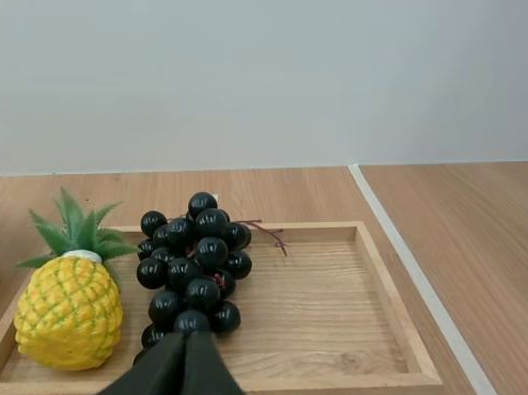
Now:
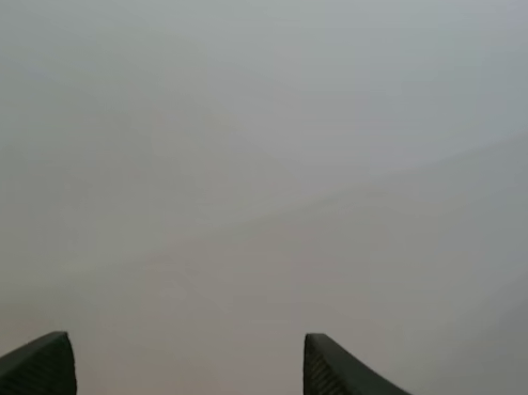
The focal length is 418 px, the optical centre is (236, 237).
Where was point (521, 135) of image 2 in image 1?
out of view
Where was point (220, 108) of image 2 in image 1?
out of view
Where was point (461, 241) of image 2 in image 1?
out of view
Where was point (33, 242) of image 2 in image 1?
out of view
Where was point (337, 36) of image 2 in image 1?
out of view
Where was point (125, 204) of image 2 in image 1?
out of view
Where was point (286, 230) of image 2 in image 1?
out of view
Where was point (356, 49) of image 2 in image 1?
out of view
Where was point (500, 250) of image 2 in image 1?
out of view
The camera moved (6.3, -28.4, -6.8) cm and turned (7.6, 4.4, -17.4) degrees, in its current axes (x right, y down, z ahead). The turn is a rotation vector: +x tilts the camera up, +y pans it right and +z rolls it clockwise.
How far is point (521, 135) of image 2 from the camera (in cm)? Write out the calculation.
Match in image 1: out of view, so can't triangulate
Estimated depth ≈ 34.9 cm
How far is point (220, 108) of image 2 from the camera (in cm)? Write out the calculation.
Match in image 1: out of view, so can't triangulate
Estimated depth ≈ 35.1 cm
